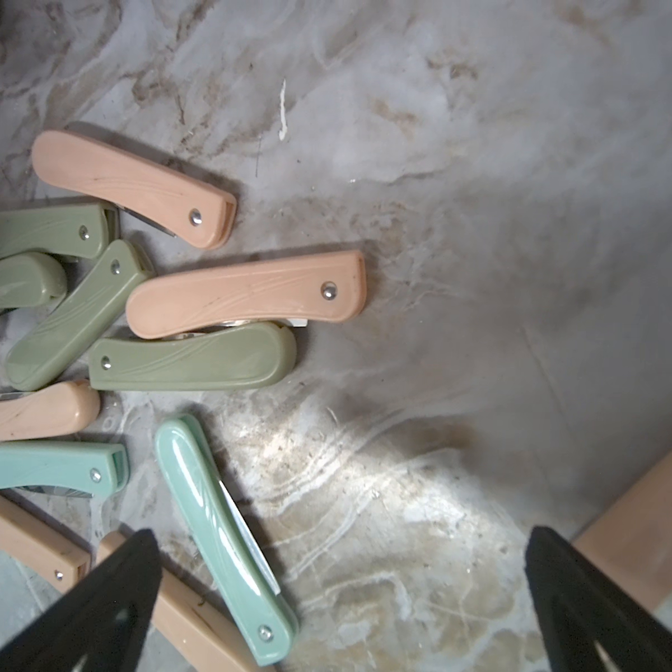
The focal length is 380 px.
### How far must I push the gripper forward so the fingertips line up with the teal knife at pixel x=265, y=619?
0.020 m

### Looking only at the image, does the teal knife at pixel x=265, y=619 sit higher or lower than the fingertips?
lower

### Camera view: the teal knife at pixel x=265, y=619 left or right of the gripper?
left

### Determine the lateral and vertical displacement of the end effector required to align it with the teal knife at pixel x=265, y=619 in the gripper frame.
0.031 m to the left / 0.066 m down

